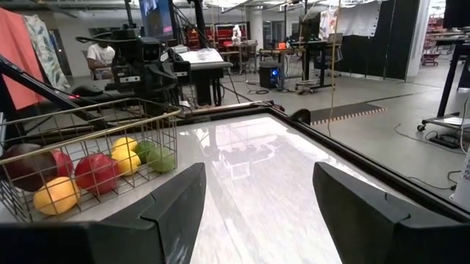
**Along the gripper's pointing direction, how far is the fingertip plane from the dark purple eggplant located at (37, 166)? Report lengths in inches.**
8.6 inches

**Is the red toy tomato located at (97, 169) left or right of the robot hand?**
left

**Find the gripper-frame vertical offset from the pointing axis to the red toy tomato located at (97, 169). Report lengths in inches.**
5.3 inches down

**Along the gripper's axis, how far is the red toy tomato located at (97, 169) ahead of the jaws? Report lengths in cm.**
24.3 centimeters

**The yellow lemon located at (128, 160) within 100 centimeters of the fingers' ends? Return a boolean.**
true

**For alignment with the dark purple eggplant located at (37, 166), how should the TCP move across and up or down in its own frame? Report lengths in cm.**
31.1 centimeters left / 11.6 centimeters down

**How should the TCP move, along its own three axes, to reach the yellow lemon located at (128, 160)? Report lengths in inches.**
8.5 inches left / 6.0 inches down / 12.1 inches forward

